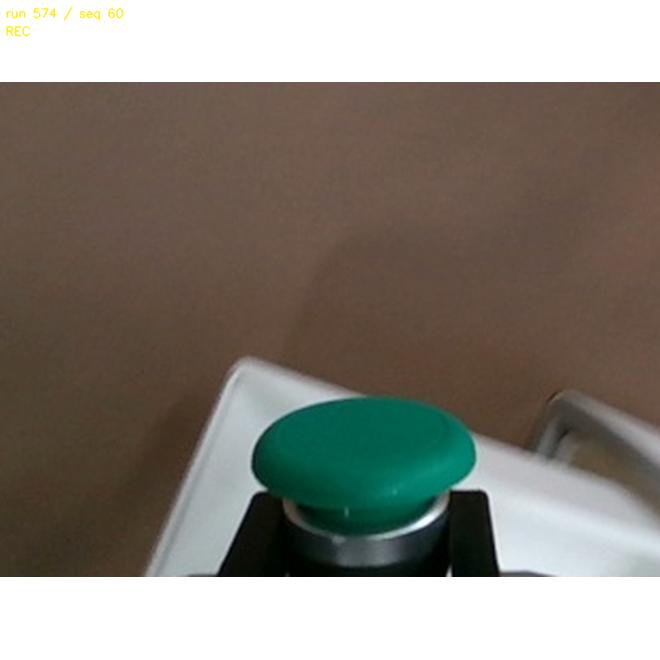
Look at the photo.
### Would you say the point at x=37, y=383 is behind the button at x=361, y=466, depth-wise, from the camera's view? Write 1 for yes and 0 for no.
1

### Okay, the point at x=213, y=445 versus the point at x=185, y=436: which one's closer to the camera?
point at x=213, y=445

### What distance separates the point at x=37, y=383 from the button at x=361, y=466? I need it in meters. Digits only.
0.249

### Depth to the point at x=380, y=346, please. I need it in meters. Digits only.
0.373

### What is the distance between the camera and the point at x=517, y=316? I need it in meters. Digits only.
0.378

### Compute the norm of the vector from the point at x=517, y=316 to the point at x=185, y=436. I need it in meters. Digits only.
0.156

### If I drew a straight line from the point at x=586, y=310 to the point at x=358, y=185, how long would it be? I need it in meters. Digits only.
0.124

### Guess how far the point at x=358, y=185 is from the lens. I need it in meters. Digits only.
0.351

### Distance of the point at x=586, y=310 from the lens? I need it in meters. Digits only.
0.382

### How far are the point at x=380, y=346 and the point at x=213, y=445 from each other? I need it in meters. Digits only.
0.118

